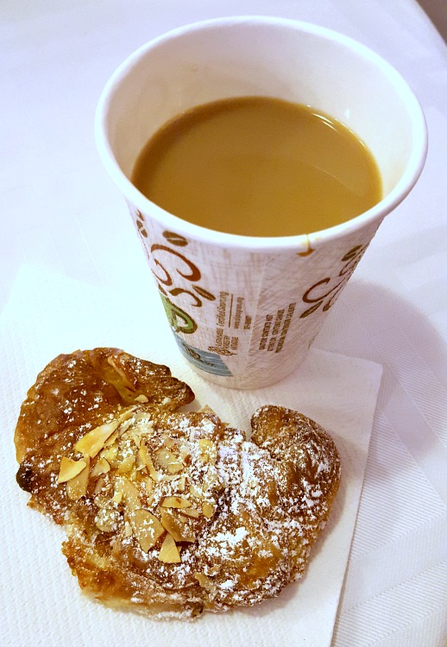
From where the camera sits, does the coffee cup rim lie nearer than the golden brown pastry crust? yep
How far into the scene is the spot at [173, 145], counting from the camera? 26.8 centimetres
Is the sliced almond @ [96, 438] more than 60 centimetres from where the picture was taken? nope
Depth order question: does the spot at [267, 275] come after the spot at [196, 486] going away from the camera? nope
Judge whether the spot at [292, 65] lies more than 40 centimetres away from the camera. nope
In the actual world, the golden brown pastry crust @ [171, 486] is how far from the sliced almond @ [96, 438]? 3.2 centimetres
